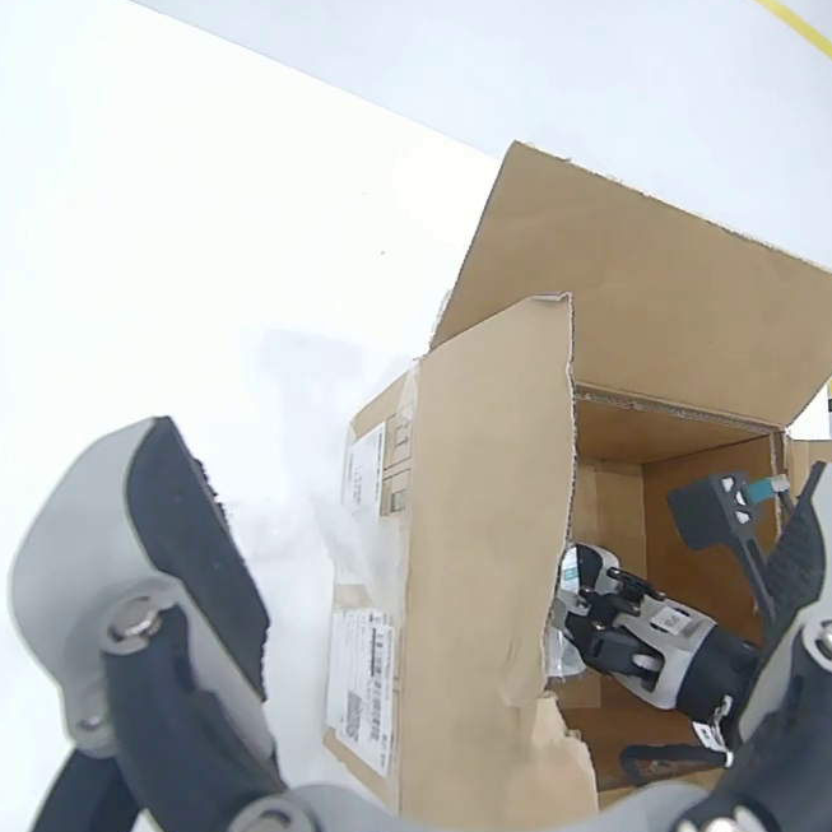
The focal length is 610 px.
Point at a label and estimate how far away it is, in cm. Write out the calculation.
Location: (363, 636)
Endpoints: (359, 757), (362, 607)
Size in pixels = sqrt((362 - 359)^2 + (757 - 607)^2) = 150 px
Actual size: about 8.2 cm
Depth = focal length * actual size / size in pixels = 610 * 8.2 / 150 = 33.3 cm
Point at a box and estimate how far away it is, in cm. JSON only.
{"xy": [618, 351], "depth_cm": 37.5}
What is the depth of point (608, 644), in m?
0.357
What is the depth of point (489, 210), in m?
0.288
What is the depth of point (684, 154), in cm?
171.2
